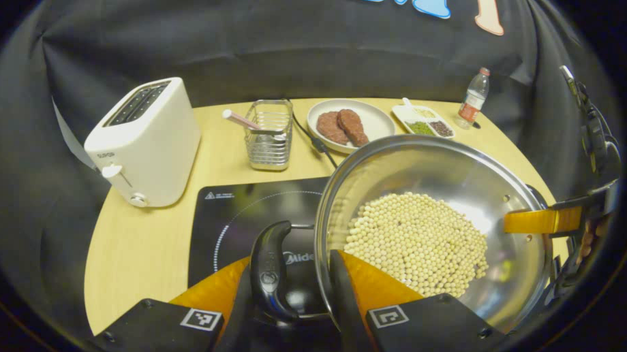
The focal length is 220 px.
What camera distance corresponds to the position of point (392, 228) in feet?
0.709

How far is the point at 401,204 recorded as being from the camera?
23.9 cm

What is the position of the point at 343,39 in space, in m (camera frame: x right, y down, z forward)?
(0.090, -0.406, 0.470)

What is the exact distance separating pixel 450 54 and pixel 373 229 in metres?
0.727

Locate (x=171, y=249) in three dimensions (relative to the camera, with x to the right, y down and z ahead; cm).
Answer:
(-21.8, 13.8, 27.2)

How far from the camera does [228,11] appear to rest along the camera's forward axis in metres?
0.346

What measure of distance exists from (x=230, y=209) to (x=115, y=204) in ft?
0.904

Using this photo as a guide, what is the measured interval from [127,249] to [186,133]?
10.93 inches

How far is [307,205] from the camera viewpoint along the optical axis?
0.987 ft

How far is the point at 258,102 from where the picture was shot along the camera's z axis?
0.406 meters

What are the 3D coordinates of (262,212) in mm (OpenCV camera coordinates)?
(-69, 57, 289)

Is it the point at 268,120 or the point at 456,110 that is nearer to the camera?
the point at 268,120

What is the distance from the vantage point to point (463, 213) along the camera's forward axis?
236mm

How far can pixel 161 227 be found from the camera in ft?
0.967

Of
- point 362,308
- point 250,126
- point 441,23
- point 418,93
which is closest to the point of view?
point 362,308

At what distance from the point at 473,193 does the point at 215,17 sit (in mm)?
651

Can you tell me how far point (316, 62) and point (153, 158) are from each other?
485mm

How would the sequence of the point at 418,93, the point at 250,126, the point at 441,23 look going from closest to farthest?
the point at 250,126, the point at 441,23, the point at 418,93

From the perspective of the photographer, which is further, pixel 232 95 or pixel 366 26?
pixel 232 95

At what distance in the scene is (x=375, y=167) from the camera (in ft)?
0.739

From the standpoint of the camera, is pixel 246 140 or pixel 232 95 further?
pixel 232 95

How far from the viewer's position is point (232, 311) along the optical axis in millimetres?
77

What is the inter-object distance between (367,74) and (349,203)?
0.531m
